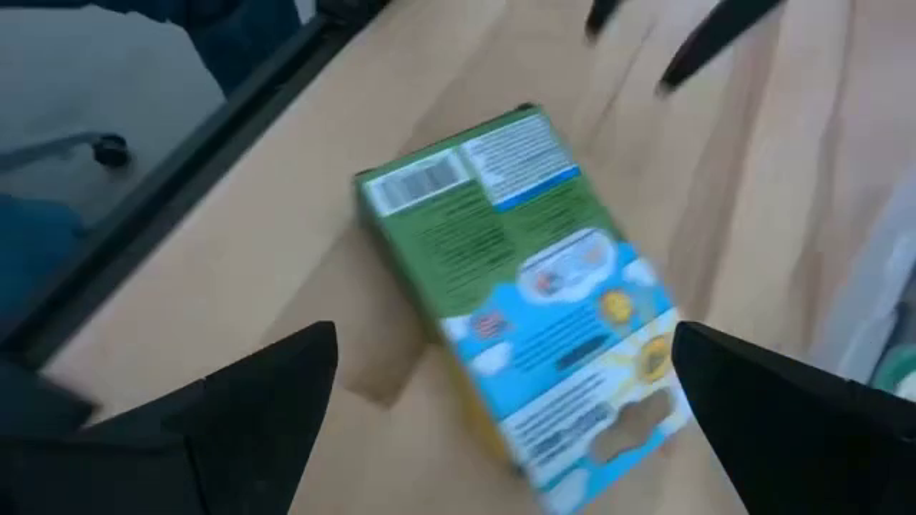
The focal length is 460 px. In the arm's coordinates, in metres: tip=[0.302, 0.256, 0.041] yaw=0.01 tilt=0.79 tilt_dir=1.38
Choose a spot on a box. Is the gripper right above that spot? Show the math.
Box: at (546, 305)
Where the gripper would land: (480, 358)
Gap right in the picture ≈ 0.020 m
Gap up in the picture ≈ 0.017 m
Picture right, in the arm's axes = (cos(yaw), sin(yaw)) = (cos(0.01), sin(0.01)) = (1.000, 0.010)
Picture up, in the arm's axes = (-sin(yaw), cos(yaw)) = (-0.010, 1.000)
Move = gap right · picture right + gap up · picture up = 0.020 · (1.000, 0.010) + 0.017 · (-0.010, 1.000) = (0.020, 0.017) m
Goal = tip + move = (0.302, 0.256) + (0.020, 0.017) = (0.322, 0.273) m
Distance to move = √(0.020² + 0.017²) = 0.026 m
Lined up (within 0.02 m)? 0.026 ≥ 0.02, so no
